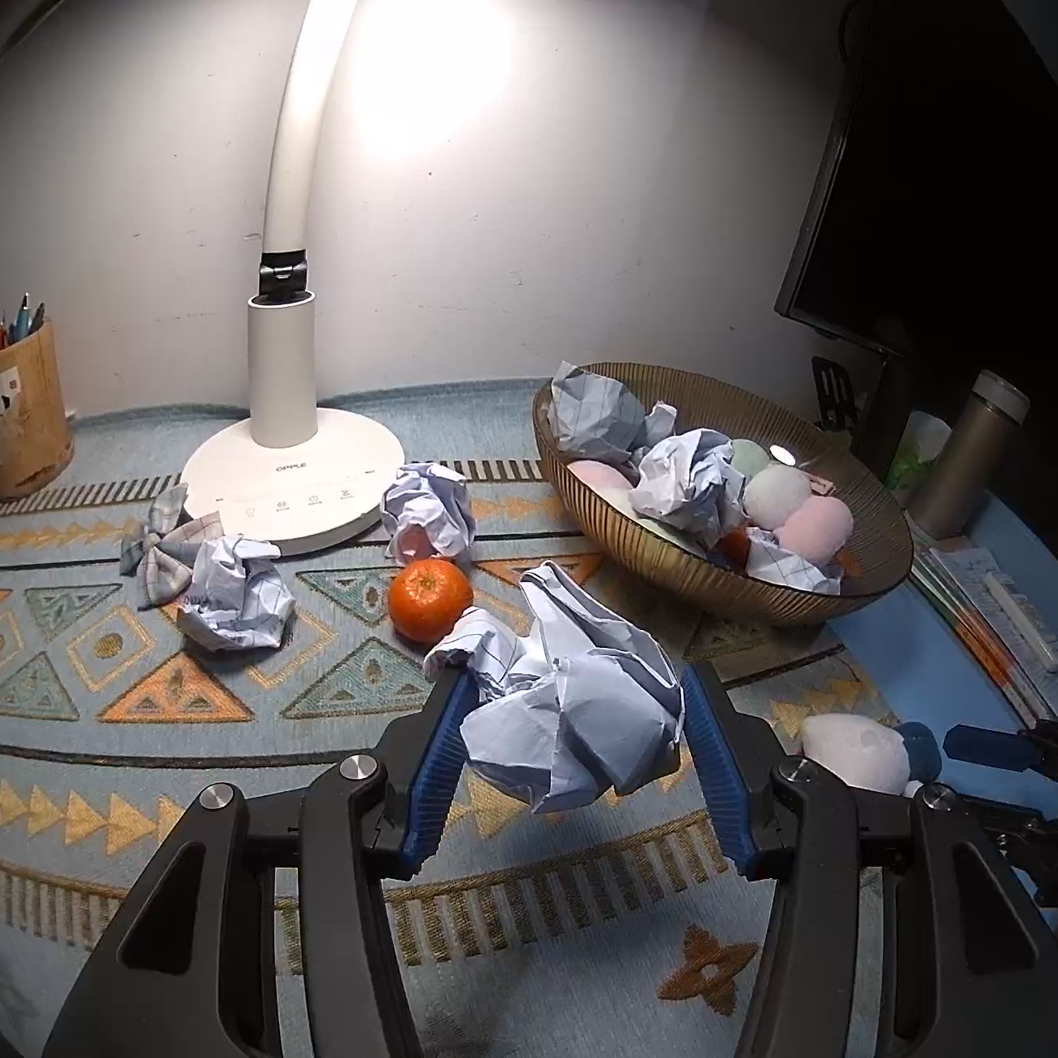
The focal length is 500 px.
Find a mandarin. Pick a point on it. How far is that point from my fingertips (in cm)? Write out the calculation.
Where the fingertips would meet: at (573, 673), depth ≈ 13.1 cm
Mandarin: at (430, 601), depth ≈ 21.5 cm
Ahead = object depth - fingertip depth = 21.5 - 13.1 = 8.4 cm
Right of the fingertips ≈ -6.4 cm
Down from the fingertips ≈ -0.9 cm
Total distance = sqrt(ahead^2 + right^2 + down^2) = sqrt(8.4^2 + (-6.4)^2 + (-0.9)^2) = 10.6 cm
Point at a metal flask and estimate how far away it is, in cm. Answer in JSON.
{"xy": [972, 448], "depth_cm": 40.0}
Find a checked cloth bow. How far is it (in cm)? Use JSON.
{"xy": [162, 542], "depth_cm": 20.3}
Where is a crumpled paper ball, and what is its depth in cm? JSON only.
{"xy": [581, 717], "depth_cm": 9.5}
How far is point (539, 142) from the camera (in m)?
0.286
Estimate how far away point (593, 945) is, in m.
0.138
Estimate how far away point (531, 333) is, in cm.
39.4
